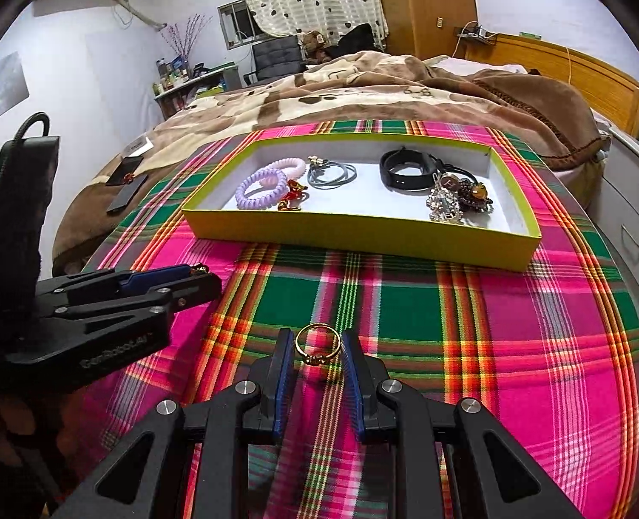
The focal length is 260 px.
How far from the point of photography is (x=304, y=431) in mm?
106

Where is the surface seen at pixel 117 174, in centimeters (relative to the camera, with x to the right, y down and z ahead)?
(-61.4, -27.0, 59.5)

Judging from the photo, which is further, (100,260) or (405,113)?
(405,113)

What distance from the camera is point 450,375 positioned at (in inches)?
4.45

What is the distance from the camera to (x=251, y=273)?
0.184 m

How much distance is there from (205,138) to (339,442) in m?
0.782

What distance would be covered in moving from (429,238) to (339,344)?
0.278 ft

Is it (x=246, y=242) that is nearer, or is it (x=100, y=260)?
(x=246, y=242)

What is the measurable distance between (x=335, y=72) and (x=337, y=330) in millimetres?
1343

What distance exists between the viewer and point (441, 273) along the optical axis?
159 millimetres

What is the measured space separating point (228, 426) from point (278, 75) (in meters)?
2.554

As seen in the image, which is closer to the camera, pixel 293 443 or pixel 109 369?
pixel 109 369

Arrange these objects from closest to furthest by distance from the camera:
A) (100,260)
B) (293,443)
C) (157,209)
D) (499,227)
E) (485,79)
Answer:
(293,443) < (499,227) < (100,260) < (157,209) < (485,79)

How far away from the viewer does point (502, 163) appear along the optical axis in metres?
0.191

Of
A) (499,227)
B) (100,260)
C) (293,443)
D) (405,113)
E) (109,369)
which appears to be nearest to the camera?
(109,369)

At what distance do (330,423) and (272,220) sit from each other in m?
0.134

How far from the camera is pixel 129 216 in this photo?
297 millimetres

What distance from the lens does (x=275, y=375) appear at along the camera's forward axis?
82mm

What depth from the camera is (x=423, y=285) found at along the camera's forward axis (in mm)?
154

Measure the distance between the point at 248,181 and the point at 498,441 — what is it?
0.275m

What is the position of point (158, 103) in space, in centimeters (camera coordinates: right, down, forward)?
(-149.4, -149.6, 179.1)

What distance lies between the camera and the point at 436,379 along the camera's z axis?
0.113 meters

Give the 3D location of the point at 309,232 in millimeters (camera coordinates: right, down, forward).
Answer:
(-7, -18, 180)
